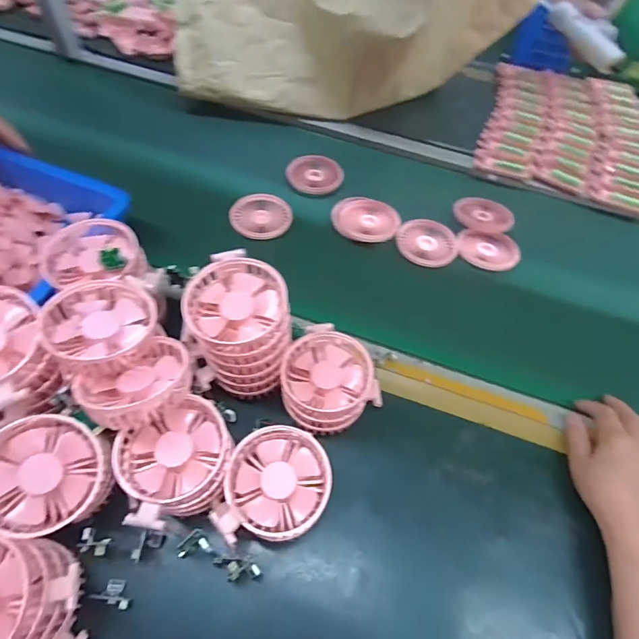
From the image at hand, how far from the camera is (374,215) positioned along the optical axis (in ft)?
2.096

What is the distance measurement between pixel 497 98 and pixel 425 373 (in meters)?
0.681

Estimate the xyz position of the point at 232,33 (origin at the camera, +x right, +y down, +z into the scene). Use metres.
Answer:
(-0.160, -0.524, 0.776)

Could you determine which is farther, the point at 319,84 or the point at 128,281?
the point at 319,84

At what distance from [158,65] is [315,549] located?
94.6cm

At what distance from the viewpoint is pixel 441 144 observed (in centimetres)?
77.1

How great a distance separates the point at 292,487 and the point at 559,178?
2.264ft

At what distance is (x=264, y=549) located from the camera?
41.3 cm

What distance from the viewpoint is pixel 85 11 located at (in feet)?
2.948

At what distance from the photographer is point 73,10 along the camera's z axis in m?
0.897

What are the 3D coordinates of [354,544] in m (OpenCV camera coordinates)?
(0.034, 0.218, 0.411)

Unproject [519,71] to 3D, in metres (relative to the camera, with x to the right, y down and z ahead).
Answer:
(0.454, -0.564, 0.963)

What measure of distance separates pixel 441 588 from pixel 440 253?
16.93 inches

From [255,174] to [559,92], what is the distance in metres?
0.730

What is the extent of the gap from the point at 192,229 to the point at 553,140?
68.2cm

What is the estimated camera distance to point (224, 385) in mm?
459

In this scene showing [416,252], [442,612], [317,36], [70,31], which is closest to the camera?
[442,612]

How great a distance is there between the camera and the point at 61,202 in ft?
2.023

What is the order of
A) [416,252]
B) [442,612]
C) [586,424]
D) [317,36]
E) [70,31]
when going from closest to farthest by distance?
[442,612] < [586,424] < [416,252] < [317,36] < [70,31]

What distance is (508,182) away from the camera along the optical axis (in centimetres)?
71.9

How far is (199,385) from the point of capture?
0.447 meters

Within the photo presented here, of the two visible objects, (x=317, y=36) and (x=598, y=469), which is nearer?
(x=598, y=469)

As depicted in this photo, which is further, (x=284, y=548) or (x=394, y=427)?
(x=394, y=427)
